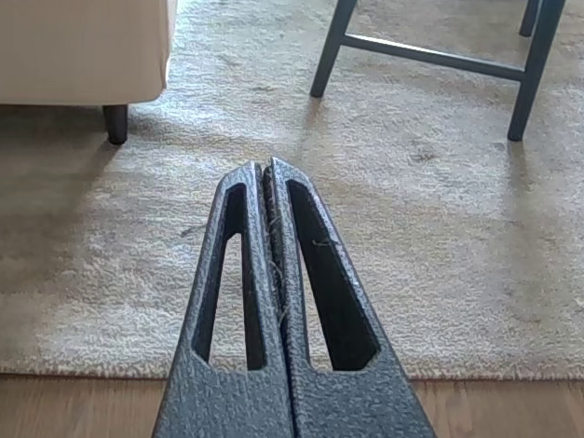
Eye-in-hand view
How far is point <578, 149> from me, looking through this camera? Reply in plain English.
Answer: Point <578, 149> appears at a camera distance of 1.148 meters.
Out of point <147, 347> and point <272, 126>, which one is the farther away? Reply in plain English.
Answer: When point <147, 347> and point <272, 126> are compared by camera distance, the farther is point <272, 126>.
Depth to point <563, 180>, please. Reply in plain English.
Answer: Relative to the camera, point <563, 180> sits at a depth of 1.095 meters.
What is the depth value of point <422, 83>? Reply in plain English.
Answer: Measured from the camera, point <422, 83> is 1.235 meters away.
